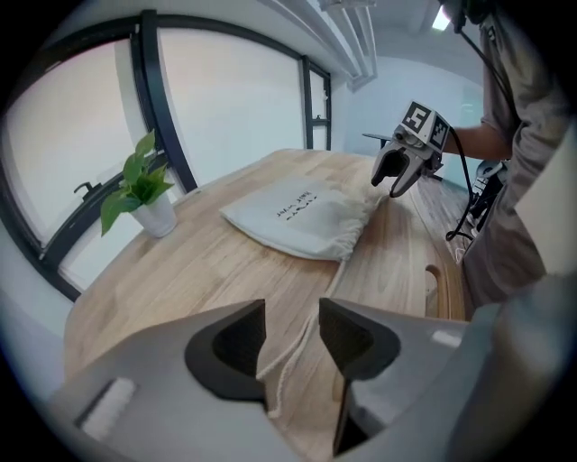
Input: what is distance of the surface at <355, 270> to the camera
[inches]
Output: 7 inches
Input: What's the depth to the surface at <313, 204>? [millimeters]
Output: 286 millimeters
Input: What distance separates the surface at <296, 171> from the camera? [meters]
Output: 0.46 meters
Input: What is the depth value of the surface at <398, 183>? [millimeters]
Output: 226 millimeters
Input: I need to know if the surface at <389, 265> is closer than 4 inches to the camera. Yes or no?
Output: no
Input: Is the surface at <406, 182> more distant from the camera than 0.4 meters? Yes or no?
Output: no
